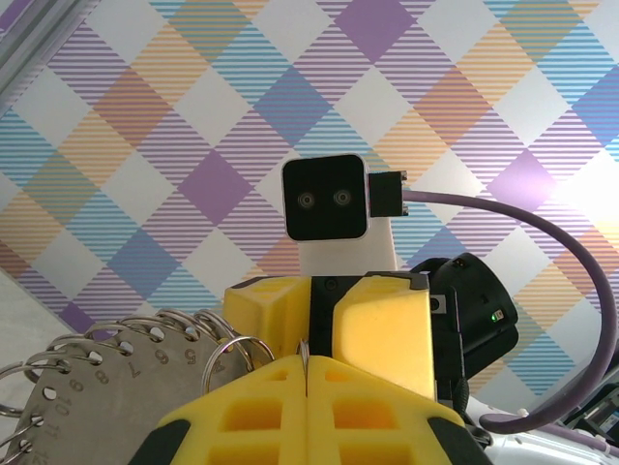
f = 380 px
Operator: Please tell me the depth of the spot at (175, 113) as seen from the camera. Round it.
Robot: 59 cm.
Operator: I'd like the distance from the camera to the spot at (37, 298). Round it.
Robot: 63 cm.
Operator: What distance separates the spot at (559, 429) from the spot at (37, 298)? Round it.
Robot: 74 cm.
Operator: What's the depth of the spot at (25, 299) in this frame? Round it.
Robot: 54 cm.
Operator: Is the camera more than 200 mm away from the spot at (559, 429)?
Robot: Yes.
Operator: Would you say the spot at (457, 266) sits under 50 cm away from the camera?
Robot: Yes.
